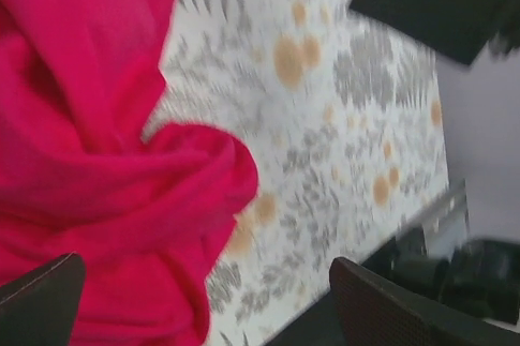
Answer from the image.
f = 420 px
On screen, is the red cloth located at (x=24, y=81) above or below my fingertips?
above
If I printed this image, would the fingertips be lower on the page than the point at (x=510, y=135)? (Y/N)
Y
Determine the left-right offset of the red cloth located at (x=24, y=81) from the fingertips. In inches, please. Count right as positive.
-3.3
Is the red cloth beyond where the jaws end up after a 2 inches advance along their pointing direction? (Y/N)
Y
